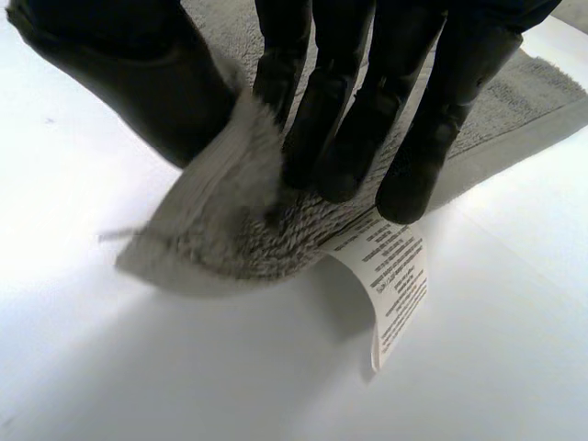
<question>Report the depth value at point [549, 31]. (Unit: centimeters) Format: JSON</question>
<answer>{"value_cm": 46.9}</answer>
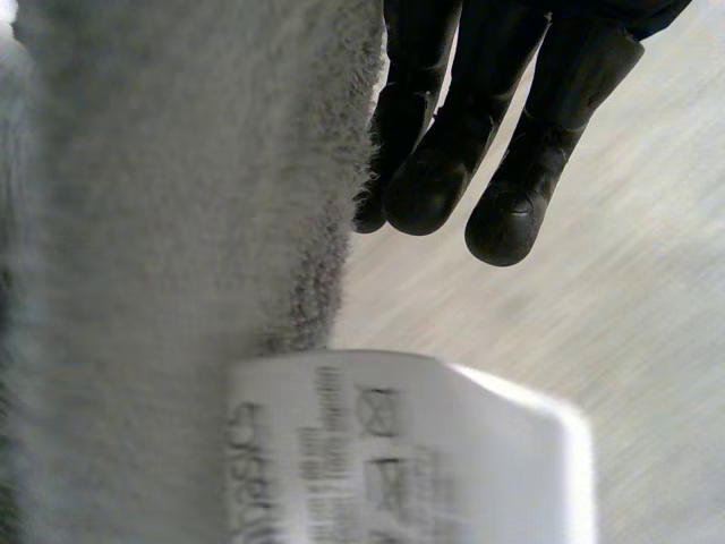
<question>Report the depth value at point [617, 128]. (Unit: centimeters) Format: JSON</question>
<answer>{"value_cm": 55.0}</answer>
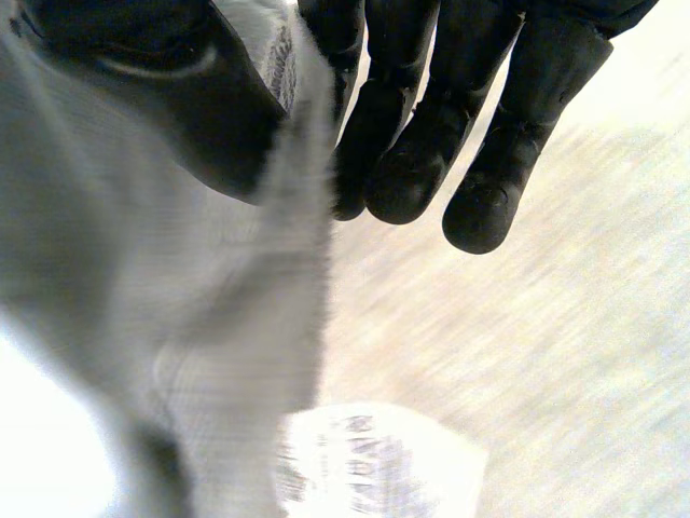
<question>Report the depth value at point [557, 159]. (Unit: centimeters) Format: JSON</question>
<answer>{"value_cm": 52.9}</answer>
